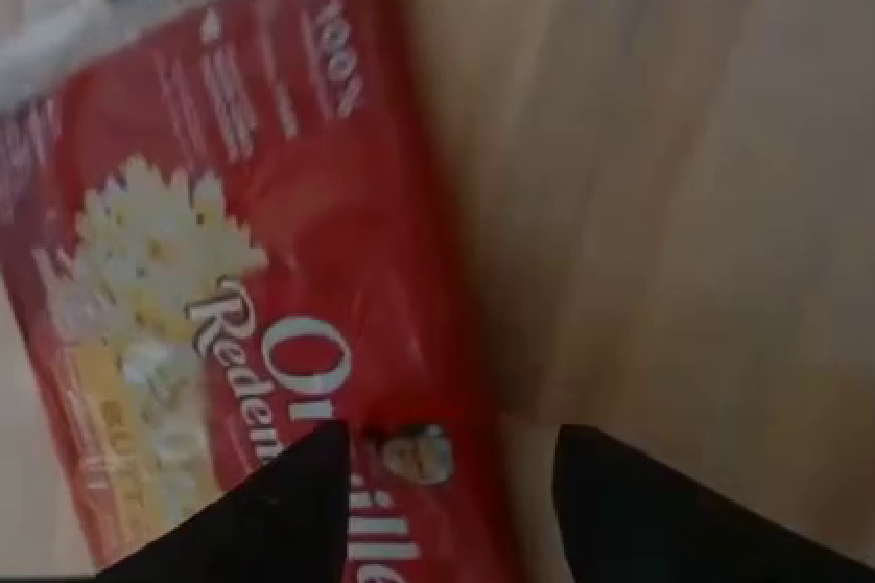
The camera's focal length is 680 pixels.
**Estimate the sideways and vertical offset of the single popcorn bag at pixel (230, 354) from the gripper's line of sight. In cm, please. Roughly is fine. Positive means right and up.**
-4, 1

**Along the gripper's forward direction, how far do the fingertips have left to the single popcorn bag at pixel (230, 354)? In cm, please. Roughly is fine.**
2

